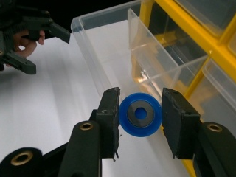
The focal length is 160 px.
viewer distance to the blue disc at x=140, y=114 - 8.7cm
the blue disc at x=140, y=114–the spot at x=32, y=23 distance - 28.7cm
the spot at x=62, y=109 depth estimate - 34.6cm
